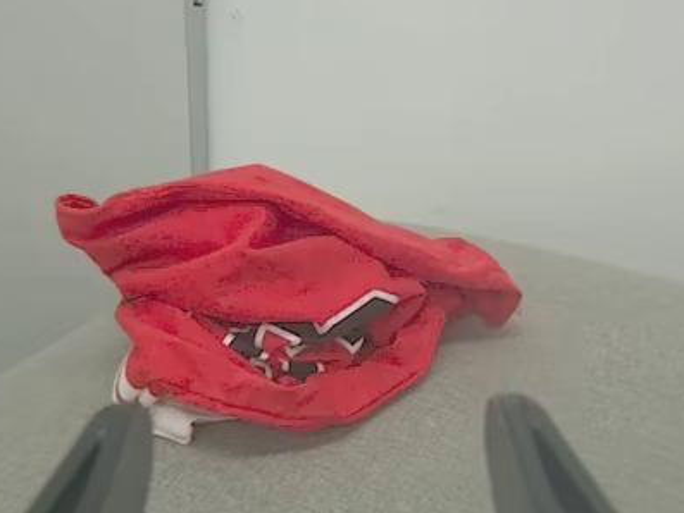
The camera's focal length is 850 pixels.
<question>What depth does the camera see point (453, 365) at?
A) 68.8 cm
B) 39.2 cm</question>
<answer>B</answer>
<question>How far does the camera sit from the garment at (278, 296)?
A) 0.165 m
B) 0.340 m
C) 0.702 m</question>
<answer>B</answer>
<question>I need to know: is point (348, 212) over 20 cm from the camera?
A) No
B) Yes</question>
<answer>B</answer>
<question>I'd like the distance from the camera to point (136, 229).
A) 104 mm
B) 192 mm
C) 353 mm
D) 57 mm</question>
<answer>C</answer>
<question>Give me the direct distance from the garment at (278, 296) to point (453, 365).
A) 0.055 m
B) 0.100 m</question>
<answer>B</answer>
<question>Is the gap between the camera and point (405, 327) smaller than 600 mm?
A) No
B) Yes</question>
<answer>B</answer>
